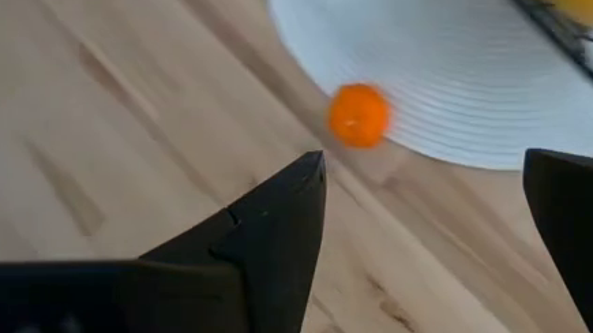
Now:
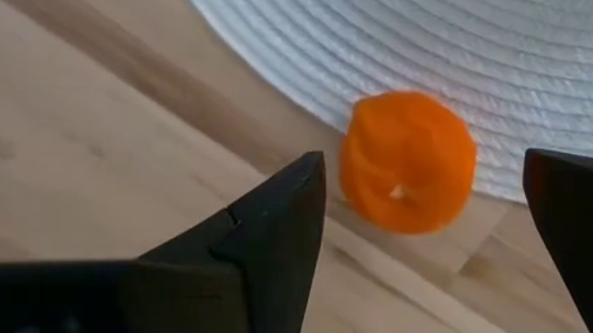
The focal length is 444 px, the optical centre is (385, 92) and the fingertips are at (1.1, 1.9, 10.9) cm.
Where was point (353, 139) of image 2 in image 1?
[334, 98]
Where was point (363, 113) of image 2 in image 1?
[343, 91]
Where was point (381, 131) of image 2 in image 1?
[349, 99]
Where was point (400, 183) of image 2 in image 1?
[351, 120]
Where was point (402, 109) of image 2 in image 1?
[357, 88]
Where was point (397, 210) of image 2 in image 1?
[347, 131]
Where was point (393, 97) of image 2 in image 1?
[358, 86]
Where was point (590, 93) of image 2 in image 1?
[455, 100]
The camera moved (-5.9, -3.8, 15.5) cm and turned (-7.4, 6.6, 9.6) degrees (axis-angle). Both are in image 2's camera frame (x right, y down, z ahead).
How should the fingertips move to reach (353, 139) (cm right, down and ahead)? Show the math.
Match in image 1: (334, 98)
Lens distortion: small
Without the rotation = (334, 98) rotated by (7.4, -6.6, -9.6) degrees = (278, 53)
Parallax in y = 53 − 139 = -86 px
Pixels from centre = 53 − 92 = -39 px
Depth = (focal length × move down − pixels from centre × move ahead) ÷ parallax = (444 × (-3.8) − (-39) × 15.5) ÷ (-86) = (-1687.2 − (-604.5)) ÷ (-86) = -1082.7 ÷ (-86) = 12.6 cm
Right of the camera = (x − centre x) × depth ÷ focal length = (353 − 385) × 12.6 ÷ 444 = -0.9 cm
Down from the camera = (y − centre y) × depth ÷ focal length = (139 − 92) × 12.6 ÷ 444 = 1.3 cm
From the fingertips = (right, down, depth) − fingertips = (-0.9, 1.3, 12.6) − (1.1, 1.9, 10.9) = (-2.0, -0.6, 1.7) cm
Between the fingers? no
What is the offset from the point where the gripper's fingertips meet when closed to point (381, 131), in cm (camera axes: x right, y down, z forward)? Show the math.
Match in image 1: (349, 99)
Lens distortion: small
Without the rotation = (349, 99) rotated by (7.4, -6.6, -9.6) degrees = (293, 52)
Parallax in x = 293 − 381 = -88 px
Pixels from centre = 293 − 385 = -92 px
Depth = (focal length × move right − pixels from centre × move ahead) ÷ parallax = (444 × (-5.9) − (-92) × 15.5) ÷ (-88) = (-2619.6 − (-1426)) ÷ (-88) = -1193.6 ÷ (-88) = 13.6 cm
Right of the camera = (x − centre x) × depth ÷ focal length = (381 − 385) × 13.6 ÷ 444 = -0.1 cm
Down from the camera = (y − centre y) × depth ÷ focal length = (131 − 92) × 13.6 ÷ 444 = 1.2 cm
From the fingertips = (right, down, depth) − fingertips = (-0.1, 1.2, 13.6) − (1.1, 1.9, 10.9) = (-1.2, -0.7, 2.7) cm
Between the fingers? no
